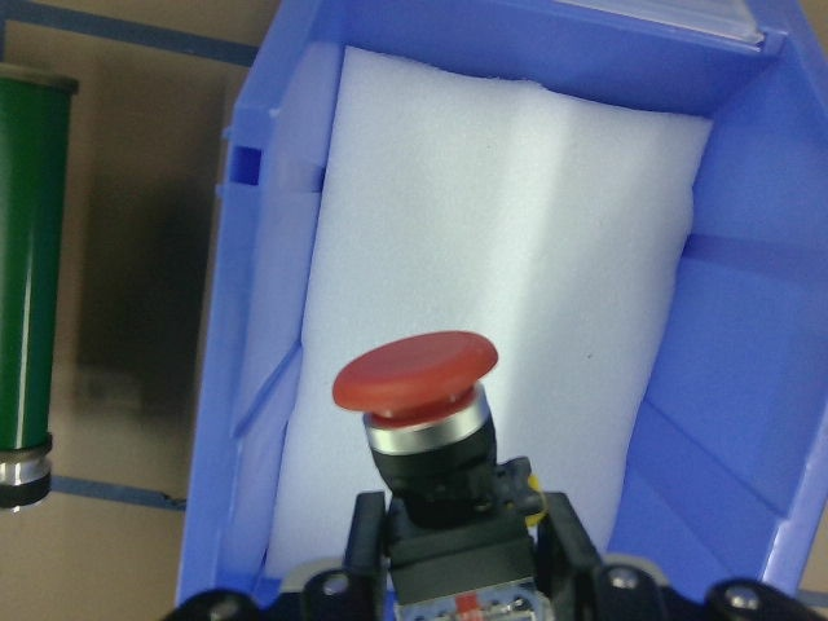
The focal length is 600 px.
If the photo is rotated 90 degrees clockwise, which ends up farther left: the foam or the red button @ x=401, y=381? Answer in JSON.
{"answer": "the red button"}

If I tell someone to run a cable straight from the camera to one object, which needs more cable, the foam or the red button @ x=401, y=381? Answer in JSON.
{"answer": "the foam"}

